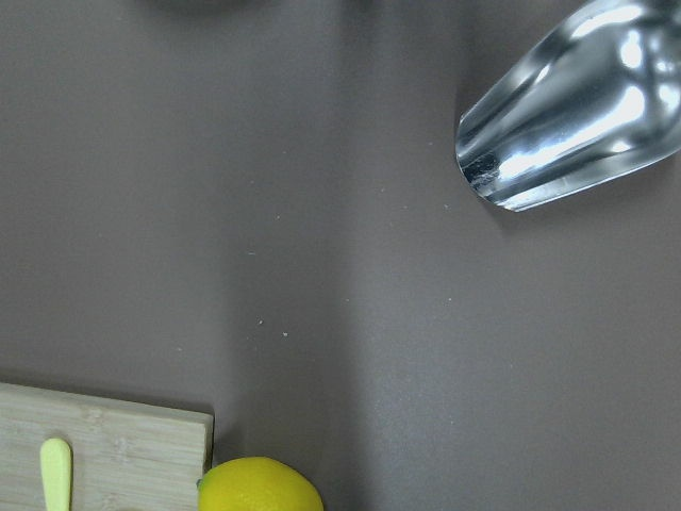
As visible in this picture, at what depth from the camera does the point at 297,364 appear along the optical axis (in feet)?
1.165

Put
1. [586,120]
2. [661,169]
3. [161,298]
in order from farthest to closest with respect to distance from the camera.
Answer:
[161,298]
[661,169]
[586,120]

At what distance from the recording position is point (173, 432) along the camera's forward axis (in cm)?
35.4

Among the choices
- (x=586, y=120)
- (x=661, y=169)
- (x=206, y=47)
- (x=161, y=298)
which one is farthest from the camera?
(x=161, y=298)

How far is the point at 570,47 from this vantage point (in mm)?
288

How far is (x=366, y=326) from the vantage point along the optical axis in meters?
0.347

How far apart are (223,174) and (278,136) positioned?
1.84 inches

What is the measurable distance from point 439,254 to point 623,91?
14.6cm

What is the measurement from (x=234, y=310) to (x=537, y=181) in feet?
0.732

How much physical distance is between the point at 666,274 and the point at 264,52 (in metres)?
0.305

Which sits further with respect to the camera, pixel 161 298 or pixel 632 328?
pixel 161 298

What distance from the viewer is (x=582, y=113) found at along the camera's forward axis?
29.4cm

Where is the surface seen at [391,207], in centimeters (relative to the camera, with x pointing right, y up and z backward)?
(3.4, 3.2, -33.6)

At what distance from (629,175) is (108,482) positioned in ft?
1.389

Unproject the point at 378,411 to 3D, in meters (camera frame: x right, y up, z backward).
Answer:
(0.026, -0.113, -0.352)

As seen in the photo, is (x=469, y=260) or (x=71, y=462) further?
(x=71, y=462)

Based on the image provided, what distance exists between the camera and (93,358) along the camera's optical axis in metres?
0.372

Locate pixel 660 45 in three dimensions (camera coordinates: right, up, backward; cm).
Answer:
(18.3, 12.0, -28.2)

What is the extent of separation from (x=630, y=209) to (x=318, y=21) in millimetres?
239

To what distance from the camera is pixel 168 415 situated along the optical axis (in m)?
0.356

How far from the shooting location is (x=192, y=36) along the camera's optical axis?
34.0 centimetres

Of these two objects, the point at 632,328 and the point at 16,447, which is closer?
the point at 632,328

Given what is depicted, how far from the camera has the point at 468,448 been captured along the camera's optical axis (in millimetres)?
347
